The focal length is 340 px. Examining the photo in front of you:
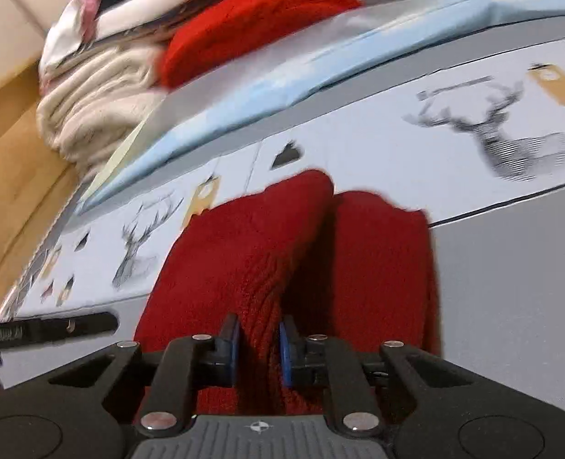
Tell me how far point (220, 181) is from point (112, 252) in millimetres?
289

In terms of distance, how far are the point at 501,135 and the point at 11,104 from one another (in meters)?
1.55

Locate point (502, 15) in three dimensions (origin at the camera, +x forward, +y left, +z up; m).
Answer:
(0.479, -0.445, 0.427)

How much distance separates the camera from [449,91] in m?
0.45

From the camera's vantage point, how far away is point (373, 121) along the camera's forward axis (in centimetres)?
49.7

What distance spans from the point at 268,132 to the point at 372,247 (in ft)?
1.44

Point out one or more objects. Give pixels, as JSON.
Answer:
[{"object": "deer-print band", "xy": [493, 135]}]

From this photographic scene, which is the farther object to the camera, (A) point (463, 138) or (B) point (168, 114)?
(B) point (168, 114)

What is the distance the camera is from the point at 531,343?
200 millimetres

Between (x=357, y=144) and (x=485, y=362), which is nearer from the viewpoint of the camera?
(x=485, y=362)

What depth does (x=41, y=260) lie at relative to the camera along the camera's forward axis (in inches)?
37.12

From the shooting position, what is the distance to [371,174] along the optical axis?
1.388 ft

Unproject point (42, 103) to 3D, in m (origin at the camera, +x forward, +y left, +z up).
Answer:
(0.992, 0.886, 0.487)

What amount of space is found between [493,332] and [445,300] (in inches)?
2.12

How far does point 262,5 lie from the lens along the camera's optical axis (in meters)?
0.69

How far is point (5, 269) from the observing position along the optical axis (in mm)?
894

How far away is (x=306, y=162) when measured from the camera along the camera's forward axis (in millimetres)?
517

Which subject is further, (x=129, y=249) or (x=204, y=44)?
(x=204, y=44)
